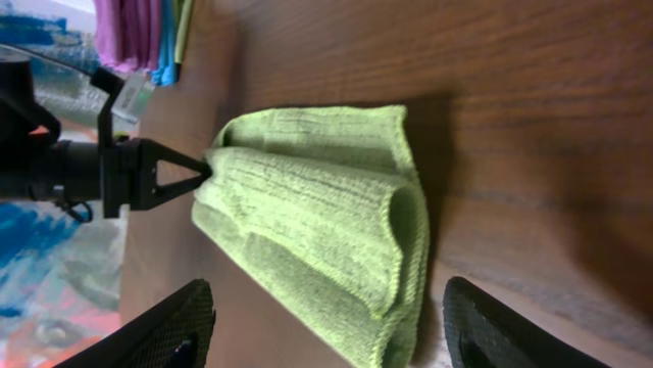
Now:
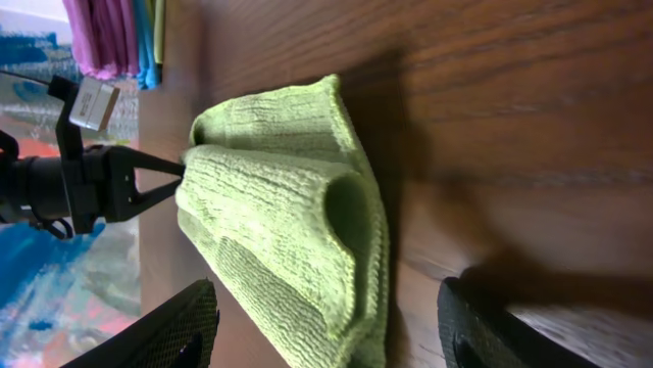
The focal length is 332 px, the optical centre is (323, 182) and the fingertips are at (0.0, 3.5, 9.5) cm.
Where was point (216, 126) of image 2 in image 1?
[247, 131]
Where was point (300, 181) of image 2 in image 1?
[366, 187]
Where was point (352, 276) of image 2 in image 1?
[399, 268]
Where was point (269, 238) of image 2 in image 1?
[310, 235]
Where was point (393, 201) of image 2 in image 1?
[435, 211]
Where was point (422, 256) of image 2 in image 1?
[458, 256]
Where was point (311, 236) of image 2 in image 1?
[368, 233]
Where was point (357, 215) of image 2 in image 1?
[406, 219]
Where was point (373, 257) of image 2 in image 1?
[417, 254]
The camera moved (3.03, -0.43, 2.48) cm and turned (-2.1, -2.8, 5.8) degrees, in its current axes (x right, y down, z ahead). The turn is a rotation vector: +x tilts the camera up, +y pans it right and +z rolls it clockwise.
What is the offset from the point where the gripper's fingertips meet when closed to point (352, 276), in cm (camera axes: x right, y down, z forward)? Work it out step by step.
Same point in image 1: (399, 268)
Lens distortion: small
Corrected for the turn = (399, 268) rotated by (2.1, 2.8, -5.8) degrees = (423, 247)
Disparity in x = 423 - 352 = 71 px
Pixels from centre = 423 - 323 = 100 px
Depth = (focal length * move right - pixels from centre * move ahead) / disparity = (332 * 3.03 - 100 * 2.48) / 71 = (1005.96 - 248) / 71 = 757.96 / 71 = 10.7 cm
Right of the camera = (x - centre x) * depth / focal length = (352 - 323) * 10.7 / 332 = 0.9 cm
Down from the camera = (y - centre y) * depth / focal length = (276 - 182) * 10.7 / 332 = 3.0 cm
Offset = (right, down, depth) - fingertips = (0.9, 3.0, 10.7) - (0.0, 3.5, 9.5) = (0.9, -0.5, 1.2) cm
Between the fingers? maybe
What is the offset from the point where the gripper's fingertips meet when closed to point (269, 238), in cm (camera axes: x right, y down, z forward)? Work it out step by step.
Same point in image 1: (310, 235)
Lens distortion: small
Corrected for the turn = (310, 235) rotated by (2.1, 2.8, -5.8) degrees = (331, 223)
Disparity in x = 331 - 269 = 62 px
Pixels from centre = 331 - 323 = 8 px
Depth = (focal length * move right - pixels from centre * move ahead) / disparity = (332 * 3.03 - 8 * 2.48) / 62 = (1005.96 - 19.84) / 62 = 986.12 / 62 = 15.9 cm
Right of the camera = (x - centre x) * depth / focal length = (269 - 323) * 15.9 / 332 = -2.6 cm
Down from the camera = (y - centre y) * depth / focal length = (238 - 182) * 15.9 / 332 = 2.7 cm
Offset = (right, down, depth) - fingertips = (-2.6, 2.7, 15.9) - (0.0, 3.5, 9.5) = (-2.6, -0.8, 6.4) cm
Between the fingers? no
